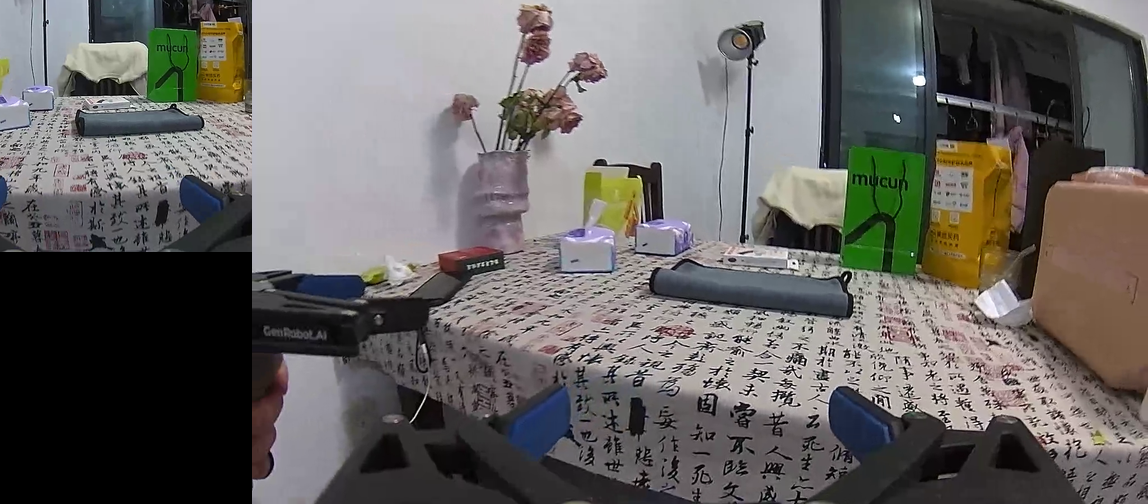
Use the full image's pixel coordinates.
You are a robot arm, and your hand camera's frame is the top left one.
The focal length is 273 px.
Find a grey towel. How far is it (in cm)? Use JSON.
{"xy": [137, 121], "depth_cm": 59.5}
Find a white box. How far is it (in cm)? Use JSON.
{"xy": [107, 104], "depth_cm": 85.3}
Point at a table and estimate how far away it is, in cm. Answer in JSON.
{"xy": [59, 214], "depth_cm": 34.6}
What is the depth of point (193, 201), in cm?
12.2
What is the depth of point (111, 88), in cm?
182.4
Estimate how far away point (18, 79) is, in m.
1.953
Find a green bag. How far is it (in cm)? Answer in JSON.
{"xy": [172, 66], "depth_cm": 95.3}
